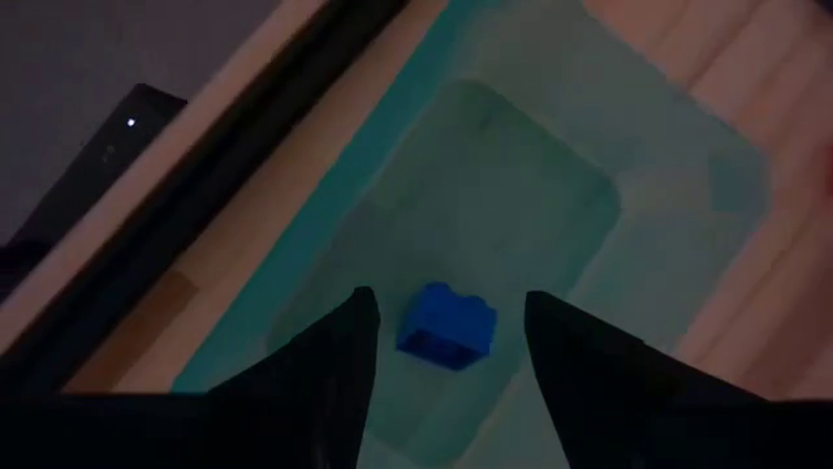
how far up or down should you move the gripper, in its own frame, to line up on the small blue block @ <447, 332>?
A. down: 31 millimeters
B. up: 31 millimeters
A
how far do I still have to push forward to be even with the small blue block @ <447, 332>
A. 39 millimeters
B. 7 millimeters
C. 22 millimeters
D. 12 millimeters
A
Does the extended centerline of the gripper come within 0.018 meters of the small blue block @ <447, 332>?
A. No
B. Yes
A
